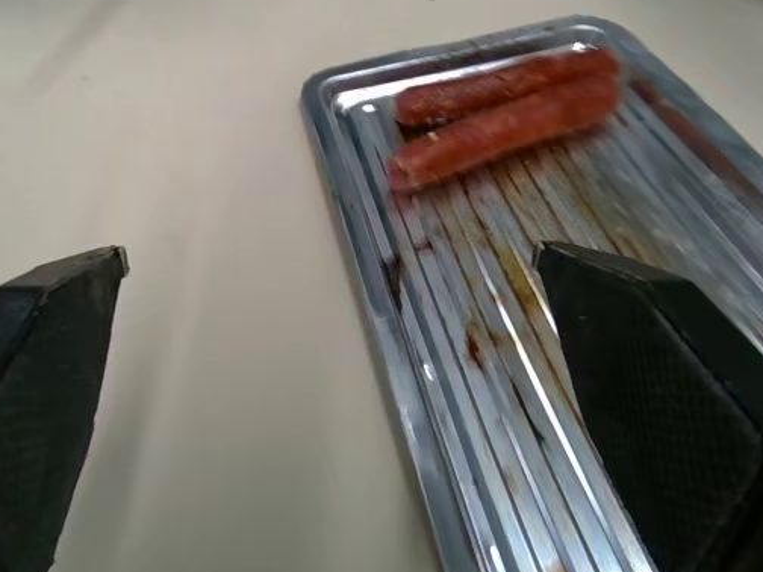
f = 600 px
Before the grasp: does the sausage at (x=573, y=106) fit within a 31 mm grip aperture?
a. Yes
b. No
a. Yes
